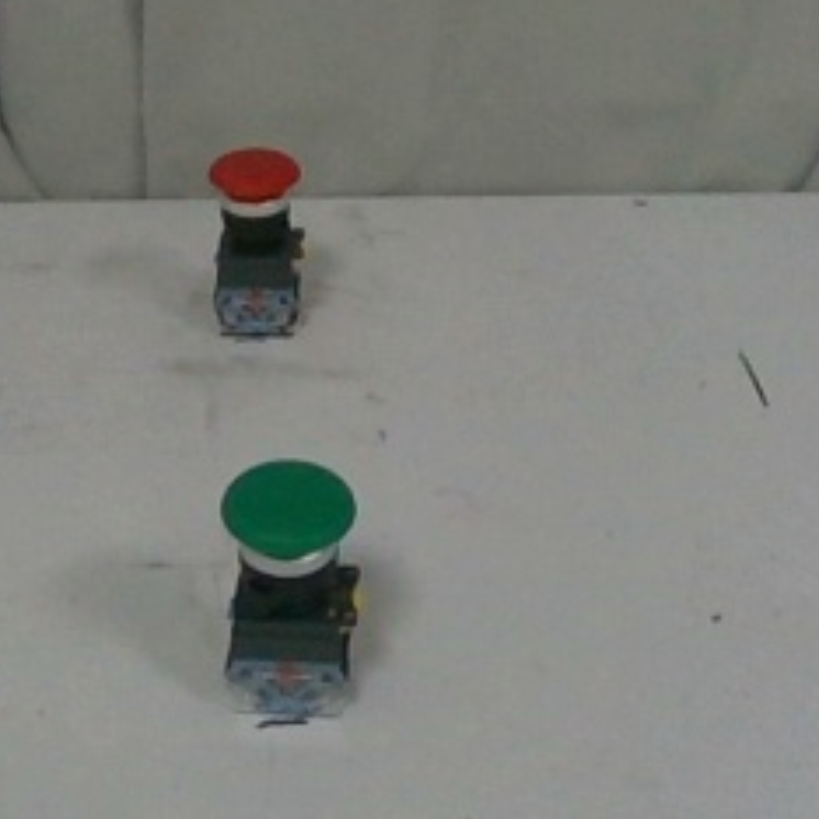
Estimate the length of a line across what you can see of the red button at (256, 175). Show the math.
Real size ≈ 3.6 cm
Edges: (211, 175), (299, 175)
Apparent size = 299 − 211 = 88 px
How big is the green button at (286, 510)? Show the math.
Real size ≈ 3.2 cm
Edges: (250, 547), (327, 470)
Apparent size = √((327 − 250)² + (547 − 470)²) = 109 px
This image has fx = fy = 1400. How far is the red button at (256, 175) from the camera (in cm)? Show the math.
Depth = focal length × real size / apparent size = 1400 × 3.6 / 88 = 57.3 cm
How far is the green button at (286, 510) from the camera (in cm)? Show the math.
Depth = focal length × real size / apparent size = 1400 × 3.2 / 109 = 41.1 cm
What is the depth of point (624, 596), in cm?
46.8
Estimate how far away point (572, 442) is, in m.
0.540
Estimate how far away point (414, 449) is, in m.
0.538
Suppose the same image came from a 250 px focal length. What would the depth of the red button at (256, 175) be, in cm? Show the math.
Depth = focal length × real size / apparent size = 250 × 3.6 / 88 = 10.2 cm
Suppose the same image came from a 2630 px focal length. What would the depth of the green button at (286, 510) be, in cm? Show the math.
Depth = focal length × real size / apparent size = 2630 × 3.2 / 109 = 77.2 cm
